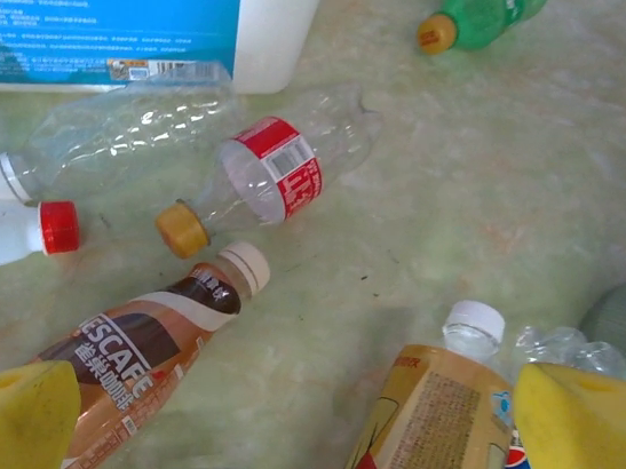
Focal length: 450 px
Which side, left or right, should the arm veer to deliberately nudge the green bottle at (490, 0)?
right

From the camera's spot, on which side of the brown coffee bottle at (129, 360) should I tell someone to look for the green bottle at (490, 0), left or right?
right

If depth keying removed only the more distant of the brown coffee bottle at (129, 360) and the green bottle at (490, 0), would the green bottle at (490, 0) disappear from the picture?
yes

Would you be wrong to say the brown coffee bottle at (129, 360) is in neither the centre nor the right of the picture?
no

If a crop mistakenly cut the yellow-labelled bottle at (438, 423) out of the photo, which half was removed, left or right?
right

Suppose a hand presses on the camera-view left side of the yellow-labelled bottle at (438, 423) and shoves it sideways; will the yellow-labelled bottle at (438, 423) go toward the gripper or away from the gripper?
away from the gripper

